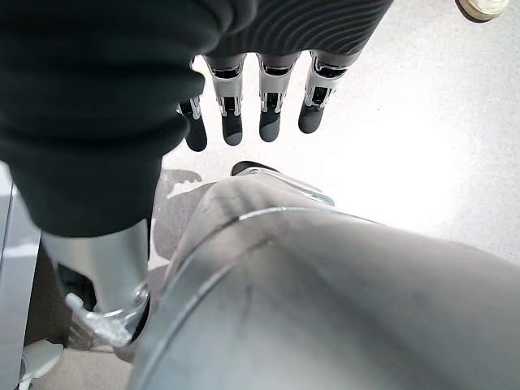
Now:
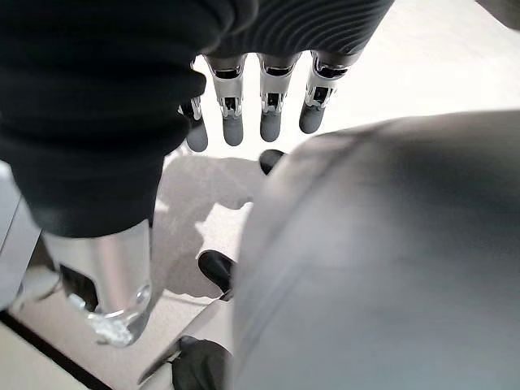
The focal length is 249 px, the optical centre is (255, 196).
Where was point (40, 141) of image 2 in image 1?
on the gripper
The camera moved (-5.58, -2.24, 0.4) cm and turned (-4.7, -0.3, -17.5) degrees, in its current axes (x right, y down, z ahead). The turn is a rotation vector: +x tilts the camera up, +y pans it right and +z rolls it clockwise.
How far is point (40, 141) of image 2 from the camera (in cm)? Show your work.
In image 1: it moves with the camera, so can't triangulate
Depth ≈ 4.5 cm
